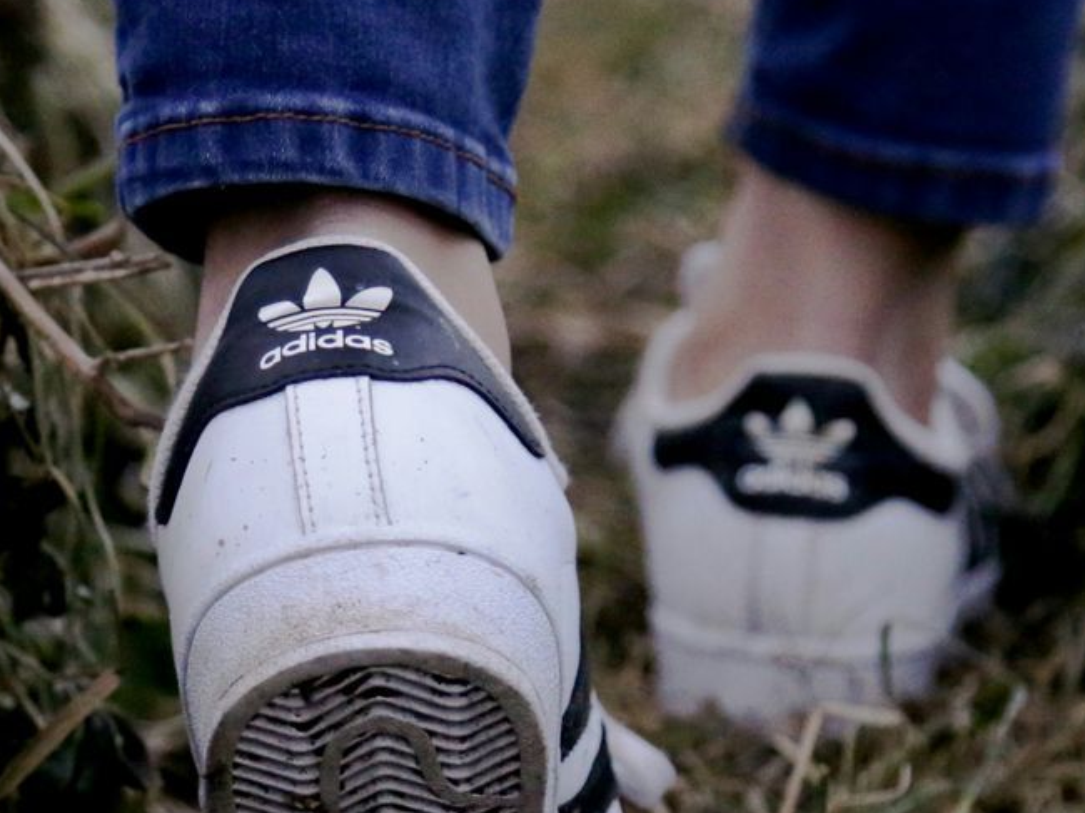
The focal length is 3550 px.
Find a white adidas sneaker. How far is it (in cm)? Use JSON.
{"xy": [404, 712], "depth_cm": 72.6}
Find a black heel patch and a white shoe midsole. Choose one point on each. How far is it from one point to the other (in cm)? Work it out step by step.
Black heel patch: at (334, 343), depth ~ 74.5 cm
White shoe midsole: at (456, 643), depth ~ 72.0 cm
Gap in the image plane ~ 6.7 cm
Depth gap = 74.5 - 72.0 = 2.5 cm
Total distance = sqrt(gap in the image plane**2 + depth gap**2) = sqrt(6.7**2 + 2.5**2) = 7.2 cm
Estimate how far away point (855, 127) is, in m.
1.03
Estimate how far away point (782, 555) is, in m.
1.03
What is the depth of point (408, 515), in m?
0.73
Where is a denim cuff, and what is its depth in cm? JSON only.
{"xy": [302, 161], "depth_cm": 74.4}
